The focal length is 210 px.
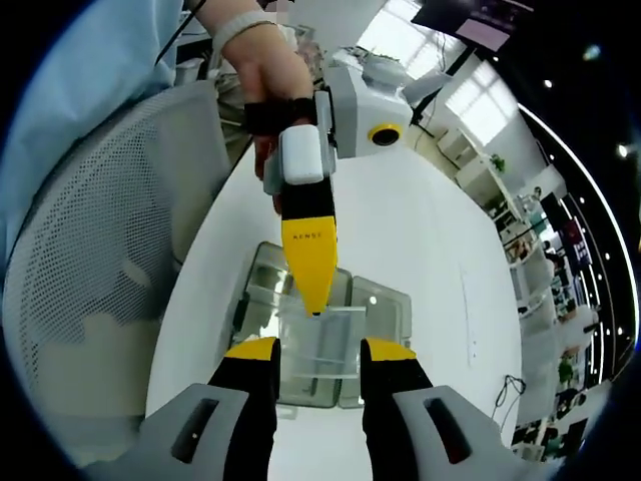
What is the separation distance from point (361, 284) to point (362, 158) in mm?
347

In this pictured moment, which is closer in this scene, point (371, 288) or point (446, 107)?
point (371, 288)

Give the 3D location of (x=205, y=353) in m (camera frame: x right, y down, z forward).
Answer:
(-0.123, 0.115, 0.181)

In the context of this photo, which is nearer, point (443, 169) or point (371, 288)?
point (371, 288)

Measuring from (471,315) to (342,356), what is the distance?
414mm

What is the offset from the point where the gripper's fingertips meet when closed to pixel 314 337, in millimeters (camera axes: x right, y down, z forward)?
(-12, 51, 117)

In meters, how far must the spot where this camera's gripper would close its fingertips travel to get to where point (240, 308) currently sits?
0.10

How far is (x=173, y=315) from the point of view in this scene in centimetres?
18.2

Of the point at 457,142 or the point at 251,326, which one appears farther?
the point at 457,142

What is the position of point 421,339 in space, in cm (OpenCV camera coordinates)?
(17.3, 16.3, 31.3)

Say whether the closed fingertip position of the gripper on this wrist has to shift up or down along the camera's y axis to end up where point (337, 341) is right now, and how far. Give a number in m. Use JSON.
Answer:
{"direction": "down", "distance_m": 0.048}

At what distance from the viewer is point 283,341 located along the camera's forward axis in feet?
0.74

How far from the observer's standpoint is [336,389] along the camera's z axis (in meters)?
0.18

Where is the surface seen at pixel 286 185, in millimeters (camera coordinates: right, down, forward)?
(-18, -32, 110)

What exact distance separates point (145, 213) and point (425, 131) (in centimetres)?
515.7

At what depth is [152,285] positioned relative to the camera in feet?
0.69

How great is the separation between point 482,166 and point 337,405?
12.934 ft

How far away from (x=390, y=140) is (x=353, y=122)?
3.7 centimetres

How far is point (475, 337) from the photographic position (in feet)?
1.27

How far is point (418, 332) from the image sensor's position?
12.44 inches

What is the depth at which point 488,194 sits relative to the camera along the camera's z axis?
290.7 centimetres

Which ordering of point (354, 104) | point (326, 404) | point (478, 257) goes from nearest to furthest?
point (354, 104)
point (326, 404)
point (478, 257)

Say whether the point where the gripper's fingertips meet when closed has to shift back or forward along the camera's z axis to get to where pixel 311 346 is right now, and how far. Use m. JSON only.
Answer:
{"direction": "forward", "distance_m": 0.110}

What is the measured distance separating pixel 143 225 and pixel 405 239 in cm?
44.5

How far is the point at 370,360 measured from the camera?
8.2 centimetres

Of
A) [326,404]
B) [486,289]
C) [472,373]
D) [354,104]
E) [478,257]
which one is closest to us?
[354,104]

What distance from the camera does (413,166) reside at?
2.043ft
